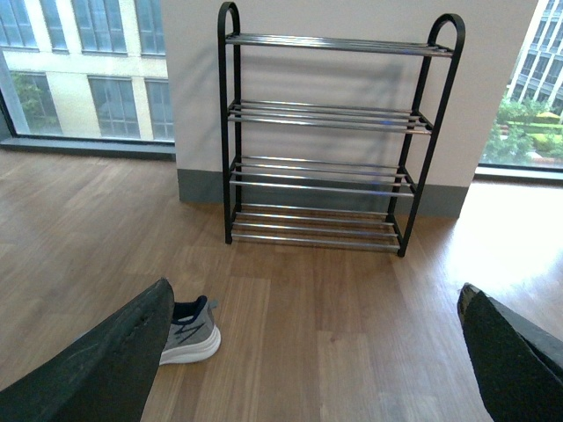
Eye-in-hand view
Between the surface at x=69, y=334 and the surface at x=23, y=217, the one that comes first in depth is the surface at x=69, y=334.
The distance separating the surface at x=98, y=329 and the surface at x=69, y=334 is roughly 754 mm.
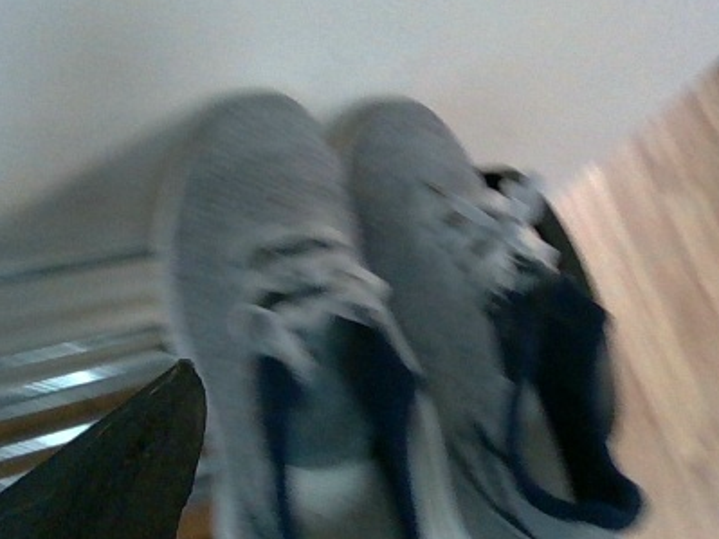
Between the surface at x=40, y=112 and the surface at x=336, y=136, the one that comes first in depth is the surface at x=40, y=112.
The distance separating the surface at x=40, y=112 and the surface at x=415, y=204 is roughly 164 mm.
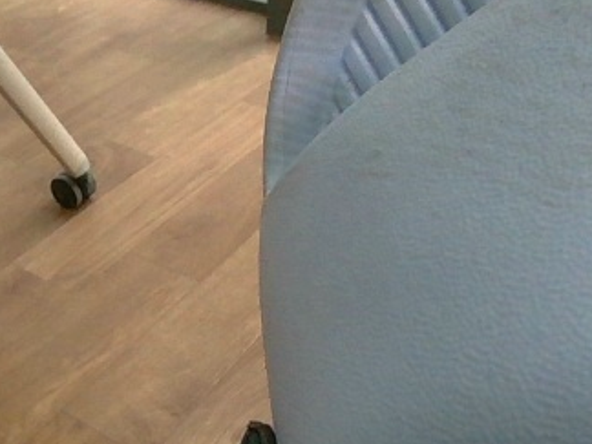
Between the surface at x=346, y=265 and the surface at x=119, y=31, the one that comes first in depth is the surface at x=346, y=265.
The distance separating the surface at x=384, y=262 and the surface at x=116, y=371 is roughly 712 mm.
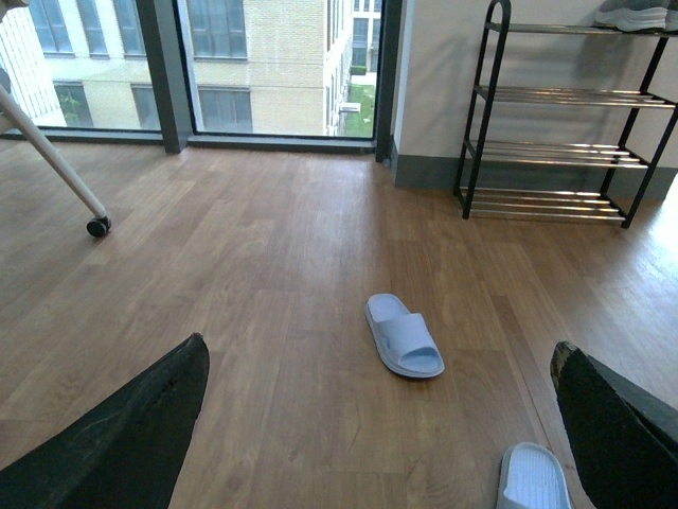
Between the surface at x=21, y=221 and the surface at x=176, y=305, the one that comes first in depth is the surface at x=176, y=305.
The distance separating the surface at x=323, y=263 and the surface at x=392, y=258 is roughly 173 mm.
